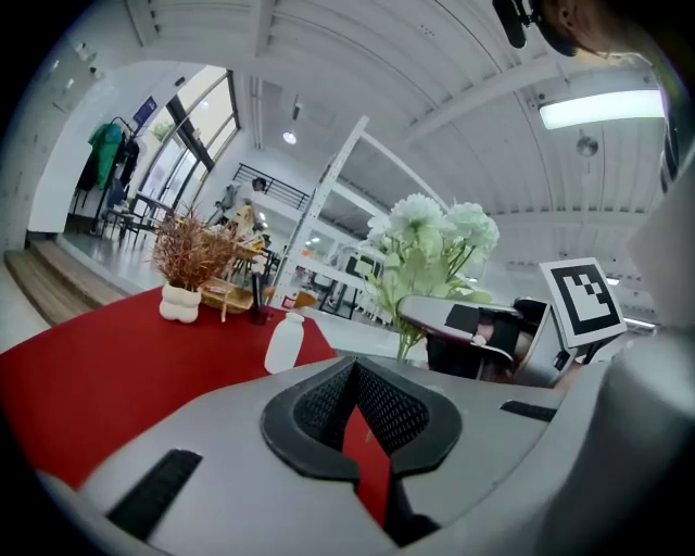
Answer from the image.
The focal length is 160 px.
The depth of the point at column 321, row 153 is 4.785m.
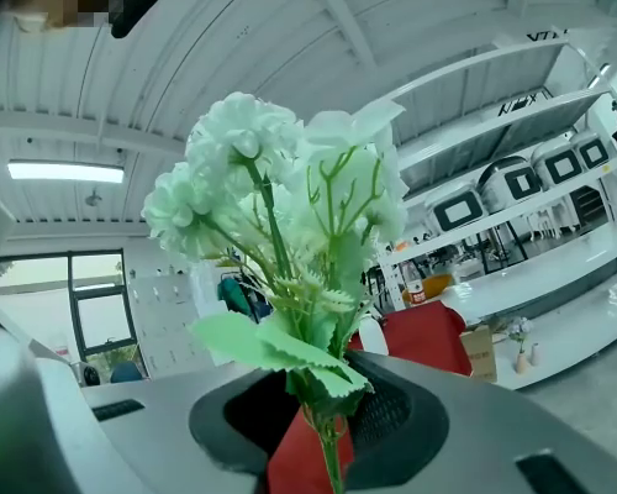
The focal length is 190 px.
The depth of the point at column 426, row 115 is 1.014m.
